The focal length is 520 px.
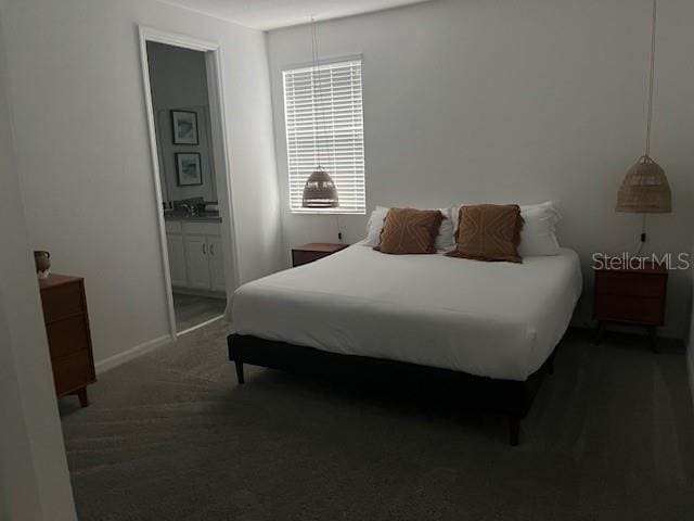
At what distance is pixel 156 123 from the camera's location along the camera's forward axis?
5855 millimetres

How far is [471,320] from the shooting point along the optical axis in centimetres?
252

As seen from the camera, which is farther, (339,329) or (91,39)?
(91,39)

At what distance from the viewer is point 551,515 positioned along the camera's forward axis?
2049 mm

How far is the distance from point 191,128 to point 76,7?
8.61 feet

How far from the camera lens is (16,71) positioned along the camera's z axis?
302cm

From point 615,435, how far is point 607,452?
18cm

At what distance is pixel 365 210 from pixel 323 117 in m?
0.99

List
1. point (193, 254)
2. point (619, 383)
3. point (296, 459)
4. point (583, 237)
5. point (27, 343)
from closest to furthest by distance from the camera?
point (27, 343) → point (296, 459) → point (619, 383) → point (583, 237) → point (193, 254)

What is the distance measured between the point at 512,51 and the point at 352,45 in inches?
56.0

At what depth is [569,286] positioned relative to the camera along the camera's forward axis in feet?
10.9

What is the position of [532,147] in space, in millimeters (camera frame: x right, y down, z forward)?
(1478, -900, 4117)

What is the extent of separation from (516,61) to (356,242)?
213 centimetres

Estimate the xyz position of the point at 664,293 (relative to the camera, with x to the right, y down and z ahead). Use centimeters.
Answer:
(216, 23, 353)

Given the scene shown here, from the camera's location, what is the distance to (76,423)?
9.64ft

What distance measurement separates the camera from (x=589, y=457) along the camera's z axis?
242 centimetres

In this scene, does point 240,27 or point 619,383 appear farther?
point 240,27

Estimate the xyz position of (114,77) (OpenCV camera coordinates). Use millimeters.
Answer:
(-1621, -1274, 3611)

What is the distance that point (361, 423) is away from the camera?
9.17ft

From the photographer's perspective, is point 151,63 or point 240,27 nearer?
point 240,27

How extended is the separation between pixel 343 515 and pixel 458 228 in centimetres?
251

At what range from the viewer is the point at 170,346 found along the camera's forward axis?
4.11 m

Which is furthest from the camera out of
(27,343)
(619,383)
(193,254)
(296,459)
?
(193,254)
